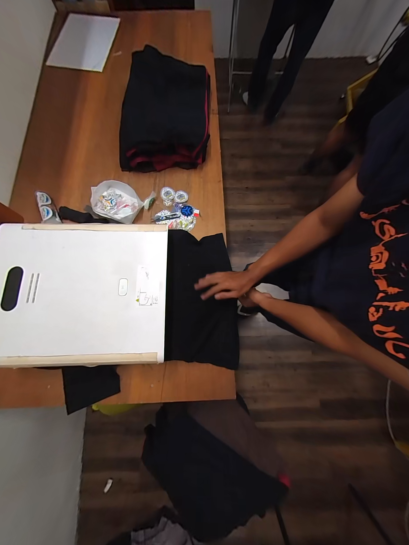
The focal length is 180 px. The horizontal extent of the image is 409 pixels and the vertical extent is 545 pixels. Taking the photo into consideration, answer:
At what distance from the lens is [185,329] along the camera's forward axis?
617 mm

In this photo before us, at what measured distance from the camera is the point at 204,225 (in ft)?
2.426

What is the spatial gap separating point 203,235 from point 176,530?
179.1cm

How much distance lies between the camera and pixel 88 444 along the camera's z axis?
120.0 cm

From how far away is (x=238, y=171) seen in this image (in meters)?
1.745

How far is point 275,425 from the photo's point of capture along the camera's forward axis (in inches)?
48.56

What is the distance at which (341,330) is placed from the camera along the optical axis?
0.348 metres

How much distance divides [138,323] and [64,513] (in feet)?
5.428

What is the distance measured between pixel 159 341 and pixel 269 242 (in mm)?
1344

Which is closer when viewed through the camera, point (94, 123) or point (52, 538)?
point (94, 123)

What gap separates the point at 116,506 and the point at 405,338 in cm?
185.9

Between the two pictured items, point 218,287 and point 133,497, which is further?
point 133,497

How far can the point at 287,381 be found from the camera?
1.337 m

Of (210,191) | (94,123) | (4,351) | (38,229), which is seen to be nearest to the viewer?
(4,351)

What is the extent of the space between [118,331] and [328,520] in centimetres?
178.5

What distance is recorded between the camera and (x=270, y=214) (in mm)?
1616

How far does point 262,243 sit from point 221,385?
3.978 ft

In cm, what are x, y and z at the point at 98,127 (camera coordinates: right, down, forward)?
(-54.3, -73.9, 91.8)

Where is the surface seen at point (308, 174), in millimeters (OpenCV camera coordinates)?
(970, -916, 1675)

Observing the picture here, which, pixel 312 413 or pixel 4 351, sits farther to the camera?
pixel 312 413

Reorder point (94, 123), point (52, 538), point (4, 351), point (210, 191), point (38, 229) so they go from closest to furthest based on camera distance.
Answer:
point (4, 351), point (38, 229), point (210, 191), point (94, 123), point (52, 538)

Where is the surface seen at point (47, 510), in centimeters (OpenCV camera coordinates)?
(-96.4, 146.4, 110.5)

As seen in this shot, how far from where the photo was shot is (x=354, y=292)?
320 mm
